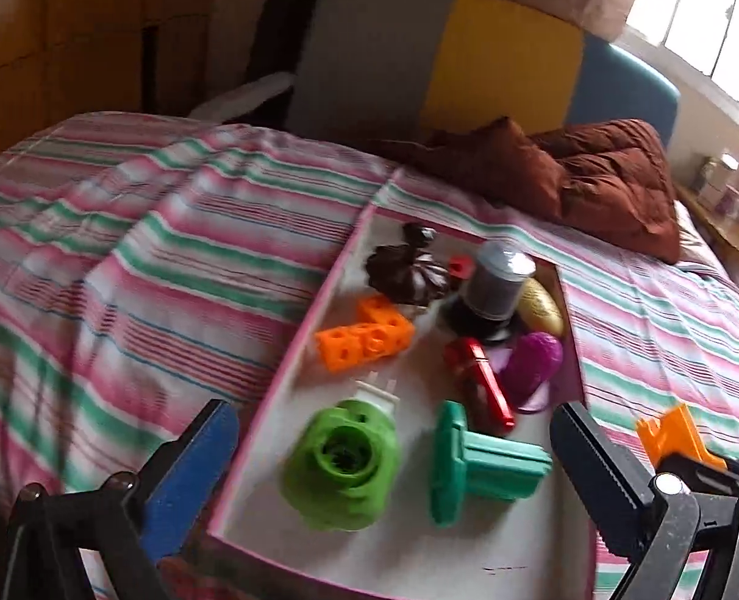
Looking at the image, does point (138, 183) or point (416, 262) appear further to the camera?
point (138, 183)

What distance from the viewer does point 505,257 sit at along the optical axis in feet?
0.833

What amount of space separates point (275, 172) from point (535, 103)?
2.561 ft

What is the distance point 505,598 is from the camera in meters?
0.142

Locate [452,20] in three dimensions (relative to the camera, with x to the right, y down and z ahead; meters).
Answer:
(0.209, -0.743, 0.771)

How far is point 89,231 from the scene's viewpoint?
0.988 ft

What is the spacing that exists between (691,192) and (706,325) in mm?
1006

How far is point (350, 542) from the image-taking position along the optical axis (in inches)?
6.35

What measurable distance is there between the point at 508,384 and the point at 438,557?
12.9 centimetres

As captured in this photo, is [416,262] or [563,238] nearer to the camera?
[416,262]

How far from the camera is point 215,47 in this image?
111.9 centimetres

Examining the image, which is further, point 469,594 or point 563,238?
point 563,238

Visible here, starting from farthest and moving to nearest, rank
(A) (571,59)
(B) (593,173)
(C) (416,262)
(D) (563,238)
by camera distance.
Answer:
(A) (571,59), (B) (593,173), (D) (563,238), (C) (416,262)

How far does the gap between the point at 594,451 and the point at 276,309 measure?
0.775 feet

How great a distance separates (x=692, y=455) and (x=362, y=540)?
0.560 ft

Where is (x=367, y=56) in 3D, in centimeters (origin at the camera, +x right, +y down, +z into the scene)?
(-1.4, -65.5, 85.6)

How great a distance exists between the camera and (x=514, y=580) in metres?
0.150

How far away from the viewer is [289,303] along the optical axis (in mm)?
281

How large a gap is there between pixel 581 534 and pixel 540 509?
0.033 metres

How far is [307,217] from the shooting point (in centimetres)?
36.7

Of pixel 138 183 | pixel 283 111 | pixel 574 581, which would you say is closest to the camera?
pixel 574 581

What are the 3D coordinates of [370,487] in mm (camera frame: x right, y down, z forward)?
(-1, 83, 152)

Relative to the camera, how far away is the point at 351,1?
0.792m
